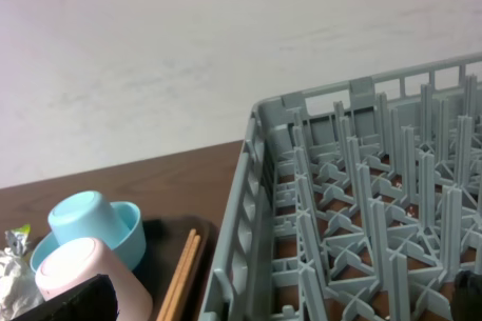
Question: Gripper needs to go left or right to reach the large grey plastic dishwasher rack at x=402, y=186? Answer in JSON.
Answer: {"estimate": "right"}

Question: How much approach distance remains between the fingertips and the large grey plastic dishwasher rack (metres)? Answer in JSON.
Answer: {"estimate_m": 0.273}

